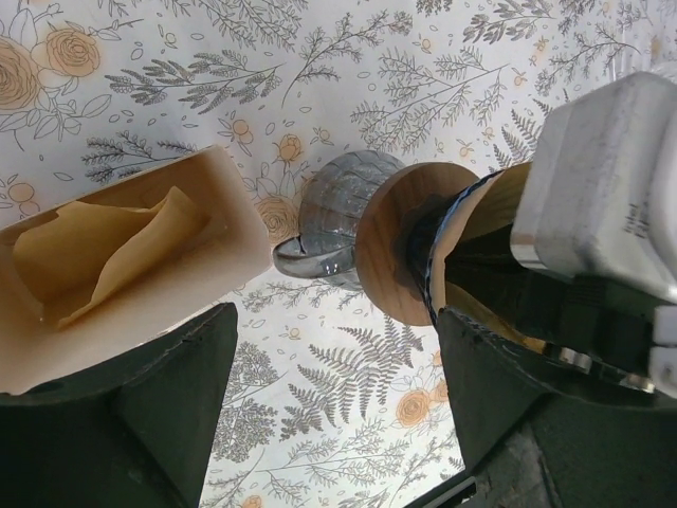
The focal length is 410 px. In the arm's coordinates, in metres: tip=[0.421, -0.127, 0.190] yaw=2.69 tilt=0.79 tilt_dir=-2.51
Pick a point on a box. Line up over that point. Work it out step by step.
Box: at (222, 270)
Going straight down, the gripper lands at: (235, 244)
Offset right in the image ≈ -0.029 m
Offset up in the image ≈ 0.005 m, after correcting for the viewing angle (in raw pixels, the point is below the landing spot)
Image right, in the arm's axes = (cos(yaw), sin(yaw)) = (cos(2.69), sin(2.69)) = (-0.900, 0.436)
Image up, in the arm's axes = (-sin(yaw), cos(yaw)) = (-0.436, -0.900)
Move = offset right × image right + offset up × image up = -0.029 × (-0.900, 0.436) + 0.005 × (-0.436, -0.900) = (0.024, -0.017) m
Target = tip + move = (0.421, -0.127) + (0.024, -0.017) = (0.445, -0.144) m
Length of the move = √(0.024² + (-0.017)²) = 0.029 m
Lined up before the move (within 0.02 m)? 0.029 ≥ 0.02, so no
